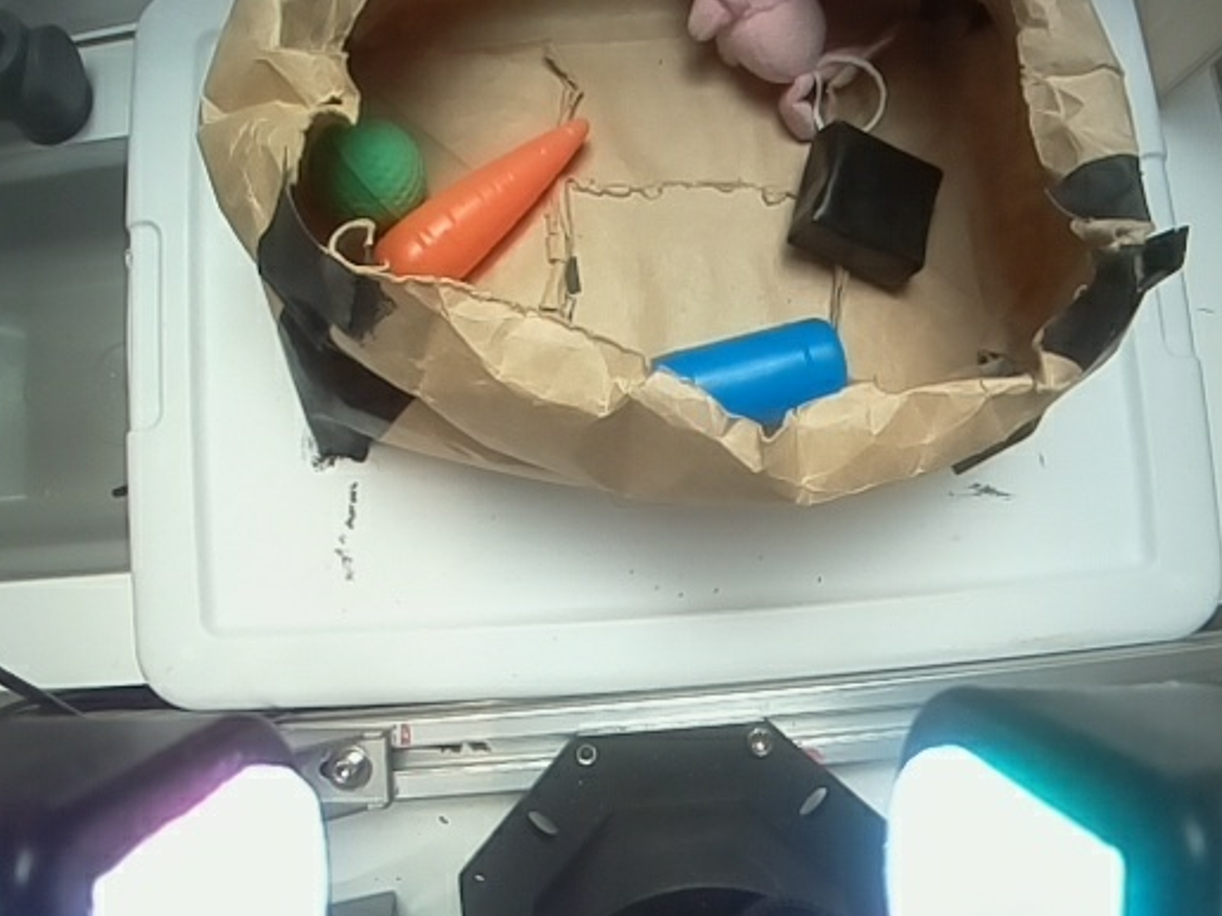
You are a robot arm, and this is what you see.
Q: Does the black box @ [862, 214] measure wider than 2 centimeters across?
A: Yep
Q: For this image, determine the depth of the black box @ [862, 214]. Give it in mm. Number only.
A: 270
